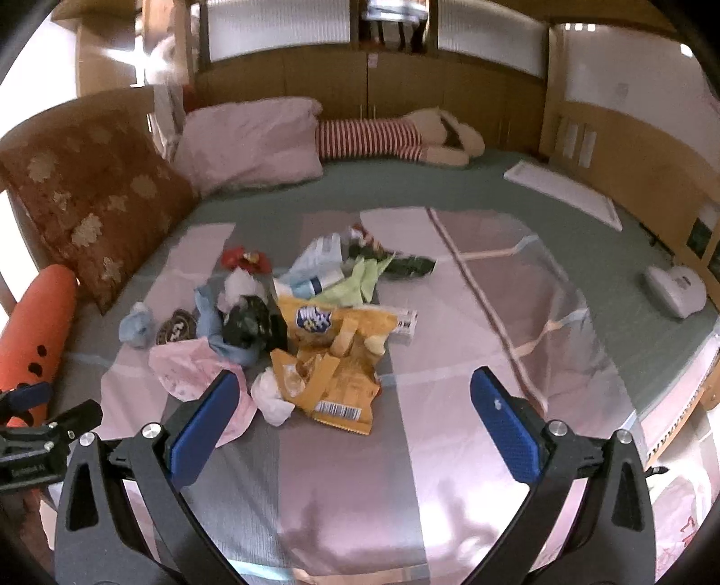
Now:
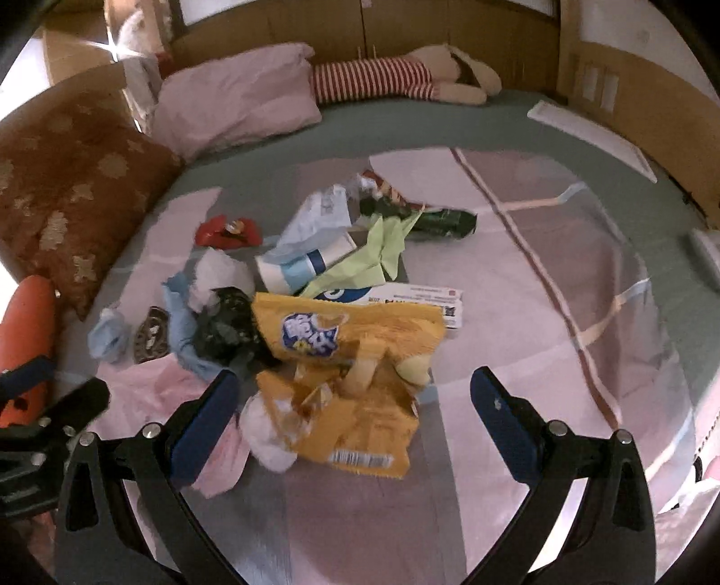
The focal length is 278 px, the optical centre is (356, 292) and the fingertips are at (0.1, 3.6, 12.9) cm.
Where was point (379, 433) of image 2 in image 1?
[351, 391]
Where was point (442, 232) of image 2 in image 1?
[407, 273]
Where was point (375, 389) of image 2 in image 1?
[350, 360]
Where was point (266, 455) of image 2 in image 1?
[271, 406]
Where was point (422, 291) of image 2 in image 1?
[388, 309]
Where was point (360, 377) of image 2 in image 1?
[342, 342]
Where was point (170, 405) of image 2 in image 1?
[201, 370]
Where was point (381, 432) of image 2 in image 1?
[353, 390]
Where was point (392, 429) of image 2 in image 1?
[360, 389]
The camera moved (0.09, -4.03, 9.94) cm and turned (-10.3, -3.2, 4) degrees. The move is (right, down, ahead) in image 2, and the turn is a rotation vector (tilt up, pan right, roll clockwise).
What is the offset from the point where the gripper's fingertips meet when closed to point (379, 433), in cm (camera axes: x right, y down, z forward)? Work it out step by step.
Match in image 1: (351, 391)
Lens distortion: too large to triangulate
Estimated depth ≈ 15.1 cm
Right of the camera ≈ 1.4 cm
Down from the camera ≈ 8.5 cm
Offset = (right, down, depth) - fingertips = (1.4, 8.5, 15.1) - (0.1, 3.6, 12.9) = (1.3, 4.9, 2.2) cm
Between the fingers? no
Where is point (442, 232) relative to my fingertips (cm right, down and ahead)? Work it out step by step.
Match in image 1: (407, 273)
Lens distortion: too large to triangulate
Estimated depth ≈ 27.3 cm
Right of the camera ≈ 8.8 cm
Down from the camera ≈ -6.2 cm
Offset = (right, down, depth) - fingertips = (8.8, -6.2, 27.3) - (0.1, 3.6, 12.9) = (8.7, -9.8, 14.4) cm
Between the fingers? no
